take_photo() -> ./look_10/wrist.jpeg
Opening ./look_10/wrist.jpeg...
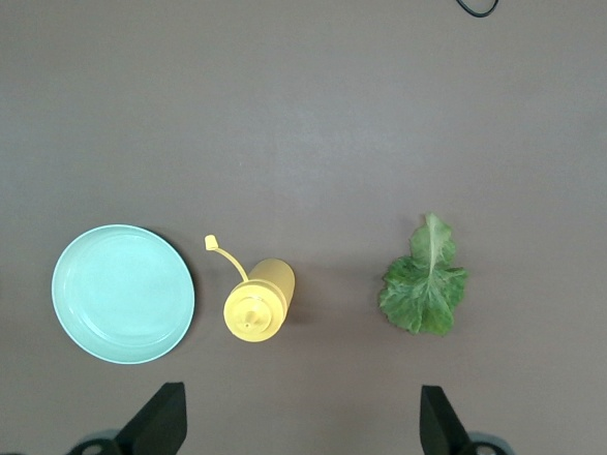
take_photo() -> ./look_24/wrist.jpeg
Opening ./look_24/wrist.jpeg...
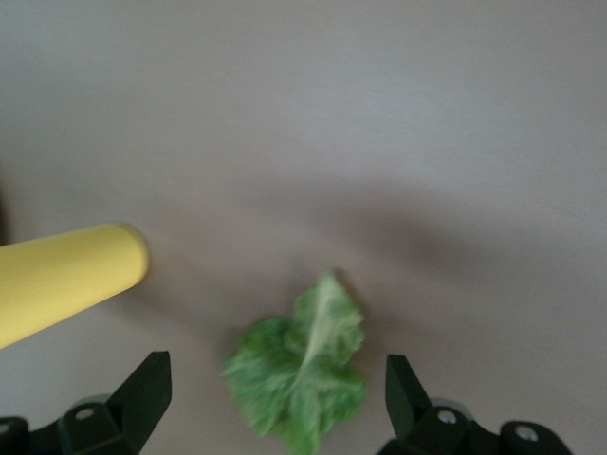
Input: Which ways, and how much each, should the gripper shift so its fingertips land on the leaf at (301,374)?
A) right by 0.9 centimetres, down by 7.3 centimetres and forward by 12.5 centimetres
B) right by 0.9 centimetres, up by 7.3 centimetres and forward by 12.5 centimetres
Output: A) right by 0.9 centimetres, down by 7.3 centimetres and forward by 12.5 centimetres
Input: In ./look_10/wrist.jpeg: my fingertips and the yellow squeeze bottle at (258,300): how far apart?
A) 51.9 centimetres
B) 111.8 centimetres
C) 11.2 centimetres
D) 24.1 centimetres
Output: D) 24.1 centimetres
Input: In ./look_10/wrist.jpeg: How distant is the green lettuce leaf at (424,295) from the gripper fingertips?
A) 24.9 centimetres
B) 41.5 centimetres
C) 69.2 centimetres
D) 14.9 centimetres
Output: B) 41.5 centimetres
